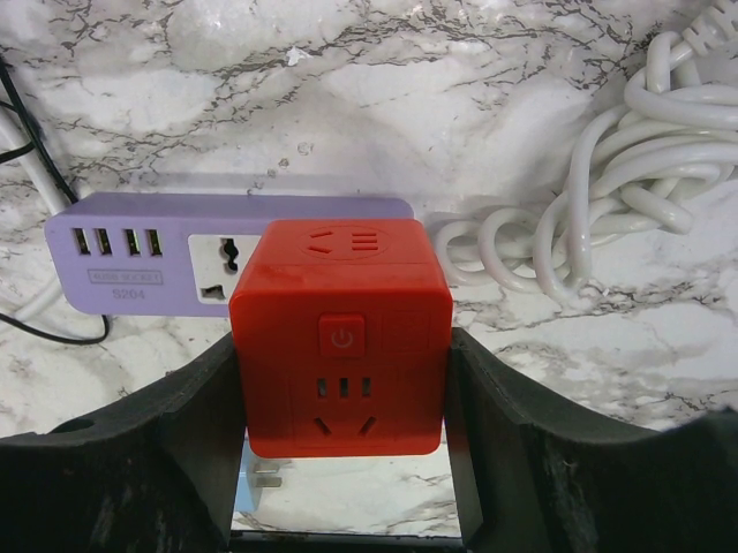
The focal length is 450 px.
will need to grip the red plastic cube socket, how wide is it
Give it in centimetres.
5.7 cm
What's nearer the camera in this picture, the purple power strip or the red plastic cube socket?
the red plastic cube socket
